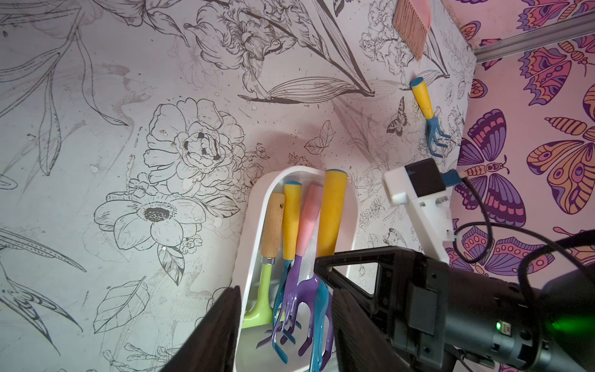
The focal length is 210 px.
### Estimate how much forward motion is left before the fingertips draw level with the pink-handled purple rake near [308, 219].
17.9 centimeters.

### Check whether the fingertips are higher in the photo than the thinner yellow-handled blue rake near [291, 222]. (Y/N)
N.

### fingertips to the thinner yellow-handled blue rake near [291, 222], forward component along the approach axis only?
16.8 centimeters.

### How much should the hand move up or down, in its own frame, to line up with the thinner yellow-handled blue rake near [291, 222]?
Down 8.5 centimeters.

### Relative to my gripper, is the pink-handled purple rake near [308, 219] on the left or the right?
Right.

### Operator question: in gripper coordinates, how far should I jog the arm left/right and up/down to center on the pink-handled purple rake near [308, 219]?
Right 3.0 centimeters, down 8.9 centimeters.

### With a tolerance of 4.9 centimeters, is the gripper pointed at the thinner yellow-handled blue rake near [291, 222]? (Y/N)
N.

